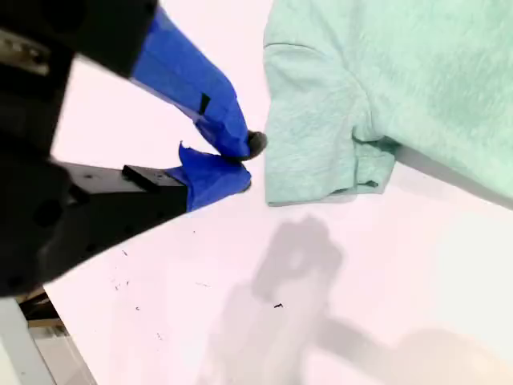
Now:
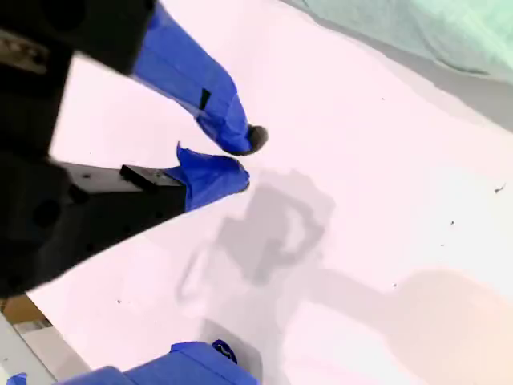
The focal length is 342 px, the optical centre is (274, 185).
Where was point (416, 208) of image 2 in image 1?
out of view
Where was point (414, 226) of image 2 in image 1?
out of view
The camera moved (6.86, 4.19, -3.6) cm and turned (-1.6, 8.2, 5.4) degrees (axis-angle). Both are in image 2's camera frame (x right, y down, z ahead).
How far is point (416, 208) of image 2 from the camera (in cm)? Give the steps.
Same point in image 1: out of view, so can't triangulate
Depth by eye ≈ 15.7 cm
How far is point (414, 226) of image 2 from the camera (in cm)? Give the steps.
Same point in image 1: out of view, so can't triangulate
Depth by eye ≈ 15.7 cm
